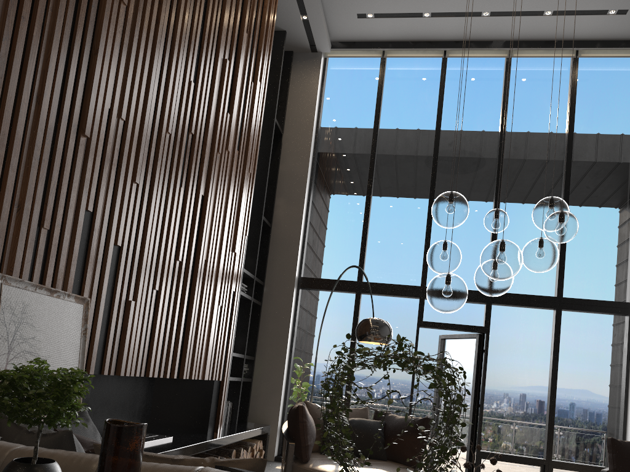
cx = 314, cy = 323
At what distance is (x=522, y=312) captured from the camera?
7.02m

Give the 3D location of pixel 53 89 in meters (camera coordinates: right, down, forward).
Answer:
(-1.35, -1.21, 2.78)

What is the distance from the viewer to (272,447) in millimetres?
7106

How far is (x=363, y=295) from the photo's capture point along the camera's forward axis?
24.3ft

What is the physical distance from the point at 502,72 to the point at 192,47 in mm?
4967

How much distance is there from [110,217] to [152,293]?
2.53ft

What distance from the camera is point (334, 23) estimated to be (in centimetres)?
732

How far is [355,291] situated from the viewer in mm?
7334

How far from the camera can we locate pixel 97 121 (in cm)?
313

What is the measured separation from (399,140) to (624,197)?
3031 mm

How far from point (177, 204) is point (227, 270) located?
1.30m

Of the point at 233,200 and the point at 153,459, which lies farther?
the point at 233,200

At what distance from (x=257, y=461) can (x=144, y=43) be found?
3.00m

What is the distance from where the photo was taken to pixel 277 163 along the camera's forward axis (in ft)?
24.7

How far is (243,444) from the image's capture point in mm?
6416

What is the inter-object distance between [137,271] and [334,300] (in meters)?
4.00

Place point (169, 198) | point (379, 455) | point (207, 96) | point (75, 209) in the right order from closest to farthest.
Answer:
point (75, 209) < point (169, 198) < point (207, 96) < point (379, 455)

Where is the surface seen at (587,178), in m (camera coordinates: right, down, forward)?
(3.59, -1.91, 7.08)

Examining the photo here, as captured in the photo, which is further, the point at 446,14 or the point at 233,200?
the point at 446,14

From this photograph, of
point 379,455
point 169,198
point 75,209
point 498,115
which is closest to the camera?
point 75,209

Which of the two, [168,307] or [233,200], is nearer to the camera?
[168,307]

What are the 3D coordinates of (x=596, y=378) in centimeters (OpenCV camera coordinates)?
(354, 70, 676)

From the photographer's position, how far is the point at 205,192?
4786mm
